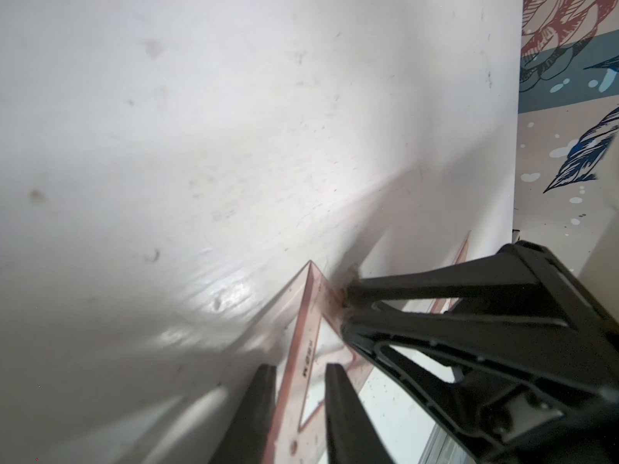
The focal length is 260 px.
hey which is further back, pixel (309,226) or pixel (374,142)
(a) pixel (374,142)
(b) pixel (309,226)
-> a
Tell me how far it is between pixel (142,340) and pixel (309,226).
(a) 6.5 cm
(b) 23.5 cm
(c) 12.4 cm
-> a
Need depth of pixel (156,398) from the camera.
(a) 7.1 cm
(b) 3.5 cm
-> a
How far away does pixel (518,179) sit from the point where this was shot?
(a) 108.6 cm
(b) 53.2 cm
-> b
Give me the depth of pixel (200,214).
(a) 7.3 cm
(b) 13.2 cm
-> a
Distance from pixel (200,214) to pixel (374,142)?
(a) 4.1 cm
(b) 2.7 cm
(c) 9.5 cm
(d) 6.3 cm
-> c
